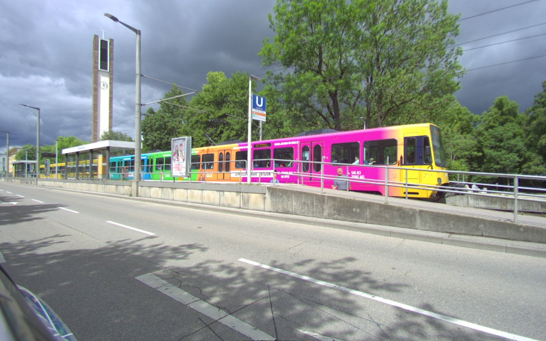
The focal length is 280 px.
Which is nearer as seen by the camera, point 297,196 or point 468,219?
point 468,219

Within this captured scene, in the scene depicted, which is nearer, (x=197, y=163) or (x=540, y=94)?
(x=197, y=163)

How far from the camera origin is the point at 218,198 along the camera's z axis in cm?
1129

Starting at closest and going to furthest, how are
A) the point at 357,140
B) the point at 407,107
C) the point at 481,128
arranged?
the point at 357,140
the point at 407,107
the point at 481,128

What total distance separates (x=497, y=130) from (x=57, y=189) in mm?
62584

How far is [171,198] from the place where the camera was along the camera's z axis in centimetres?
1370

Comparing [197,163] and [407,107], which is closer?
[197,163]

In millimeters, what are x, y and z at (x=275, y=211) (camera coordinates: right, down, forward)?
(230, 1345, 9334)

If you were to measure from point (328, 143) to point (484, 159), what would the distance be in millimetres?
54770

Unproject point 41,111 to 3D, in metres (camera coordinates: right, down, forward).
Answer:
(-28.71, -7.08, 35.81)

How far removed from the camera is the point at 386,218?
693 centimetres

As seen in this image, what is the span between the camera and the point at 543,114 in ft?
141

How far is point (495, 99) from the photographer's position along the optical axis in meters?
53.4

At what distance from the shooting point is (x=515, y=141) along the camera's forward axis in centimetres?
4596

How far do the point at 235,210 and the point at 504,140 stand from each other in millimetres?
58559

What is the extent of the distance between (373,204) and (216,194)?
632cm

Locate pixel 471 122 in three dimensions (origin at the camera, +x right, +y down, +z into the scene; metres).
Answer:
(43.32, -9.80, 60.55)

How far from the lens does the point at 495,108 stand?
52.7 m

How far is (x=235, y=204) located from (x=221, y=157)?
10290 millimetres

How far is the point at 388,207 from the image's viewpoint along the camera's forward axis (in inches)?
272

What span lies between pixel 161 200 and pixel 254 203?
6097mm

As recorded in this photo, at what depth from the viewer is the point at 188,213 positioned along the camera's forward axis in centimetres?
1018

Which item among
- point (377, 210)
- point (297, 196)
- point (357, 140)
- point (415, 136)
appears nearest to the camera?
point (377, 210)
